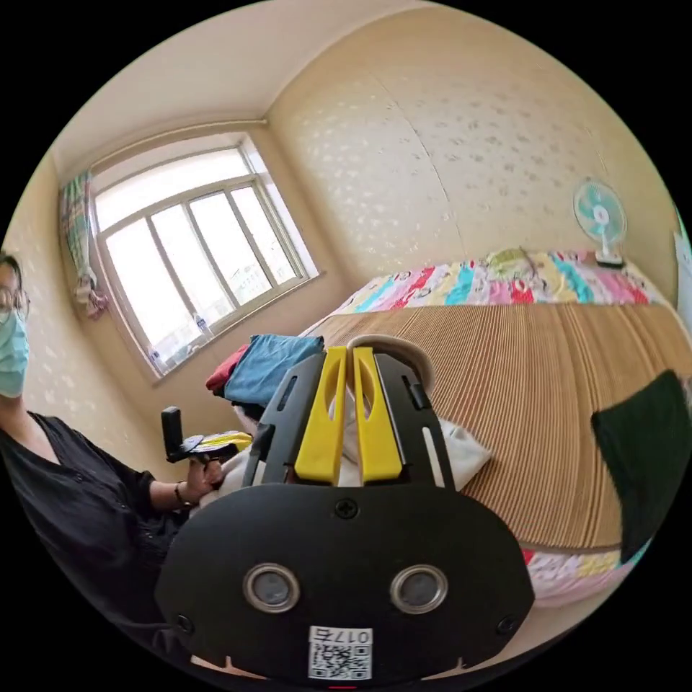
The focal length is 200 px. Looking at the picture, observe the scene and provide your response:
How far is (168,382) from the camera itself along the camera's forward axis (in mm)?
1167

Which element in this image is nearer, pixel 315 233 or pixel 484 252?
pixel 484 252

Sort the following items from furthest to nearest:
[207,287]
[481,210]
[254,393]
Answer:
[207,287] > [481,210] > [254,393]

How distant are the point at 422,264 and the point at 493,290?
894 millimetres

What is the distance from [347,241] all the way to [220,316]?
1.448 metres

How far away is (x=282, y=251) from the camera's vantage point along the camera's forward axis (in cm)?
197.4

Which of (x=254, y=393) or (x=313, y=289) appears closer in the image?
(x=254, y=393)

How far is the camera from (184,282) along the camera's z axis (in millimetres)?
1342

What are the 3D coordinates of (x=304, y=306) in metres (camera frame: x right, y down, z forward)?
(-0.417, -0.472, 1.932)

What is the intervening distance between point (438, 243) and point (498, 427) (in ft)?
5.043

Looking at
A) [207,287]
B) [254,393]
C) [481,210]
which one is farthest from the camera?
[207,287]

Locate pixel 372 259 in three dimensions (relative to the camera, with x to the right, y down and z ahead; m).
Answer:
(0.256, -0.947, 1.884)

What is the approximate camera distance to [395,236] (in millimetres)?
1585

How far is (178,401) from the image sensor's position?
121.5 cm

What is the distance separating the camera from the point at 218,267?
1.533 m

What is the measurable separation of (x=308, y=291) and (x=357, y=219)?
0.868 metres

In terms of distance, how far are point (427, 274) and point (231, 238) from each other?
5.973 ft

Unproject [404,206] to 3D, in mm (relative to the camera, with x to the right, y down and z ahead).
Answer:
(475, -1210, 1355)

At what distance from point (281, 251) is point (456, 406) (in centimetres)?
220.1

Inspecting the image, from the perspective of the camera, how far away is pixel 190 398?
4.199 feet

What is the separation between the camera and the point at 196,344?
1.385 metres

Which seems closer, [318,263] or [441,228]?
[441,228]

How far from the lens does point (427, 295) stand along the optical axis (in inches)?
42.96
